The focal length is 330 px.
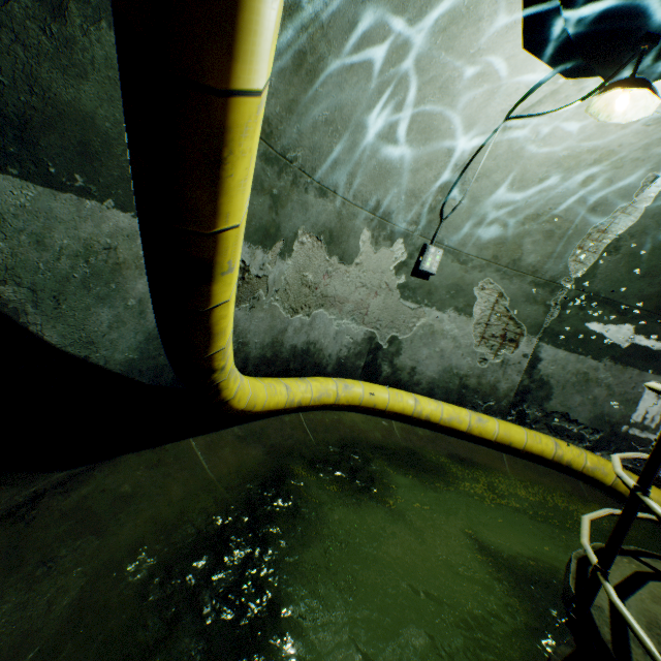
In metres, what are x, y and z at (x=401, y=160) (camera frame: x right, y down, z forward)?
(0.87, -2.10, 4.08)

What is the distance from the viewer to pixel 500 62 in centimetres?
317

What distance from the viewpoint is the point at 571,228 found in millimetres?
4809

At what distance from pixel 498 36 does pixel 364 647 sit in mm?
4947

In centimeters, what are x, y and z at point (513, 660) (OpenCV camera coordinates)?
(127, 229, 229)

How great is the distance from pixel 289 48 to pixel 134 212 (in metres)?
1.72

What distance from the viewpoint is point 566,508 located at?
15.5 feet

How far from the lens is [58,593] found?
1.75 meters

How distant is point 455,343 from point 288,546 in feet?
13.2

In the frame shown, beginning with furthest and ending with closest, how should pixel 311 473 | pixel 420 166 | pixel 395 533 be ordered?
pixel 420 166 > pixel 311 473 > pixel 395 533

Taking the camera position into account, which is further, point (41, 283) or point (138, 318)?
point (138, 318)

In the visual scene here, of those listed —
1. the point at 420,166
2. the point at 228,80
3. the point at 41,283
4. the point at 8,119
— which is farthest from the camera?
the point at 420,166

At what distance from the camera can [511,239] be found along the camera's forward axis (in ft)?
16.5

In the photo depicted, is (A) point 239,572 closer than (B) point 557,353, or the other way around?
(A) point 239,572

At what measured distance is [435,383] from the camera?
5641mm

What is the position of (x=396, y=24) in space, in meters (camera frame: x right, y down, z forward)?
(0.54, -2.54, 2.74)

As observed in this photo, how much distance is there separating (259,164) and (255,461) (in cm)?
294

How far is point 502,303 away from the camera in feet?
17.8

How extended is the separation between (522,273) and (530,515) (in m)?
3.51

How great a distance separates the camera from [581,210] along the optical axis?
4602mm

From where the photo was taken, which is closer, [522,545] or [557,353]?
[522,545]

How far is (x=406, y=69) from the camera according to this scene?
3160mm

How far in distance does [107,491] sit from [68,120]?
7.48 ft
